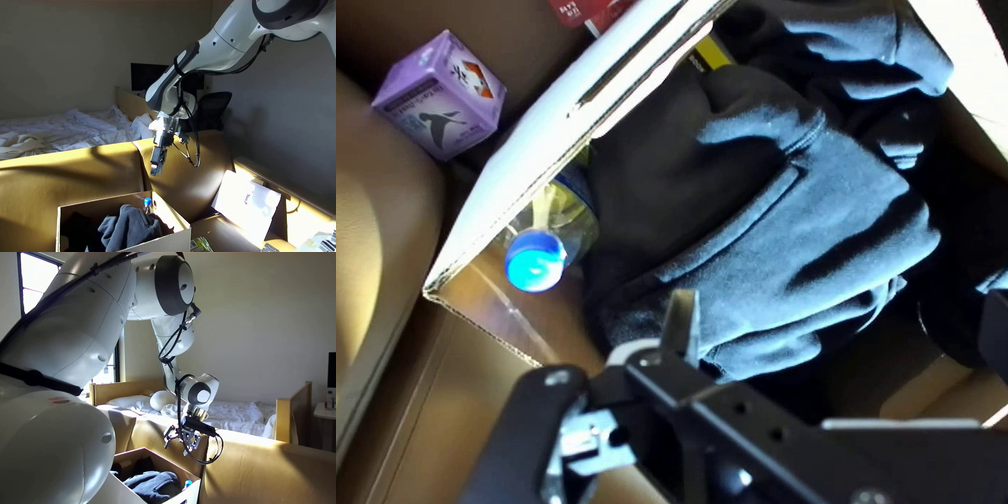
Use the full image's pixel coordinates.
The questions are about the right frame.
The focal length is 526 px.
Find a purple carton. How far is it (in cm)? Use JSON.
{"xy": [441, 97], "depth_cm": 39.3}
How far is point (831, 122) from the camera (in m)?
0.33
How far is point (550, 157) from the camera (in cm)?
26.3
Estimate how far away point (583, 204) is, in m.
0.35
